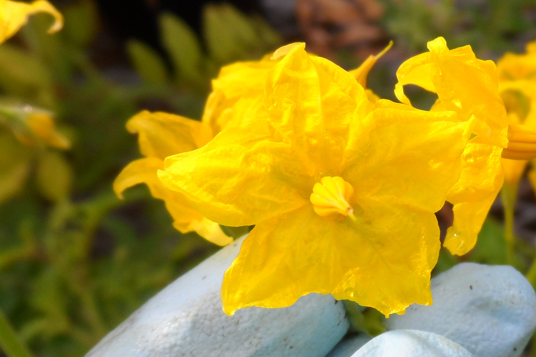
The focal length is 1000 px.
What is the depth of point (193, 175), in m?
0.108
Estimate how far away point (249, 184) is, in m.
0.109
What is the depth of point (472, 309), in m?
0.134
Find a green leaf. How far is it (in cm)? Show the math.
Location: (182, 49)
Edge pixels: (166, 14), (198, 82)
Size in pixels = √((198 − 166)² + (82 − 14)²) = 75 px
True size ≈ 1.8 cm
Distance from the camera = focal length × true size / size in pixels = 1000 × 1.8 / 75 = 24.0 cm
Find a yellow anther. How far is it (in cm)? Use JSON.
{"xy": [530, 143], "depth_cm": 12.0}
